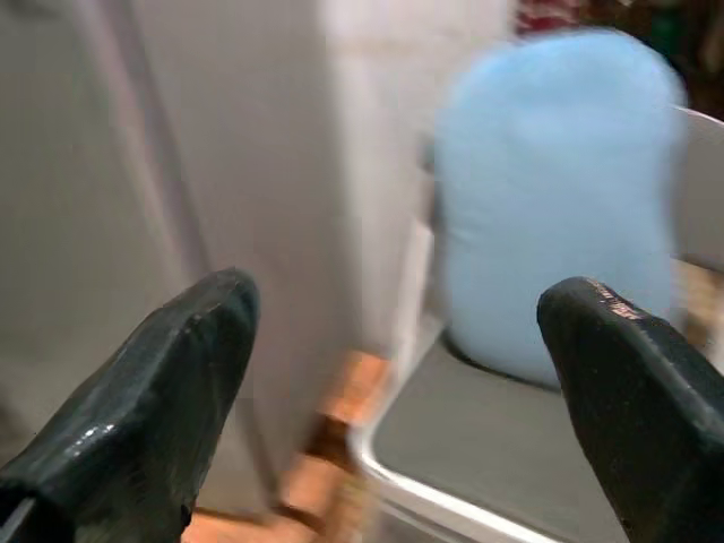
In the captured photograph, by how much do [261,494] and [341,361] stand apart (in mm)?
330

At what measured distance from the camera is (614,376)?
7.4 cm

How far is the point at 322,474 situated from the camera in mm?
920

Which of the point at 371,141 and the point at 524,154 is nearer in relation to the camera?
the point at 524,154

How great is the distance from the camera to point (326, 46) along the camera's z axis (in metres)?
0.813

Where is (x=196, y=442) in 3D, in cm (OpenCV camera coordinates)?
(-2.6, 2.8, 7.2)

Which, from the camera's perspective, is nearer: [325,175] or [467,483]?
[467,483]

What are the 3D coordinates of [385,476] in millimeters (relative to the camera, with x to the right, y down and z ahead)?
(28, 259, 565)

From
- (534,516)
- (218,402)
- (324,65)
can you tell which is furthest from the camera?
(324,65)

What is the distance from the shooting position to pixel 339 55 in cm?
81.6

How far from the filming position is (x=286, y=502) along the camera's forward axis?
874mm

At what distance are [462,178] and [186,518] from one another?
57.1 centimetres

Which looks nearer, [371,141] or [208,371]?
[208,371]

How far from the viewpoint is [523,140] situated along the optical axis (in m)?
0.570

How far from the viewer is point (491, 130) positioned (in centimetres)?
57.7

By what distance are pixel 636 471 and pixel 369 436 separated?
23.06 inches

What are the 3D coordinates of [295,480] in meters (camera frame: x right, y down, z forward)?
(-0.132, 0.424, 0.911)

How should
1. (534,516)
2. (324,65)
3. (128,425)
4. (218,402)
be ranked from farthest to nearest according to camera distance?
(324,65)
(534,516)
(218,402)
(128,425)

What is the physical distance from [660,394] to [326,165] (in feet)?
2.771

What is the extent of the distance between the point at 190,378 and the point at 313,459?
0.960 metres

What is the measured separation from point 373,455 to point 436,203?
34.6cm

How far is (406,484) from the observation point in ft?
1.812

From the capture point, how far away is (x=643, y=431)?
67 millimetres
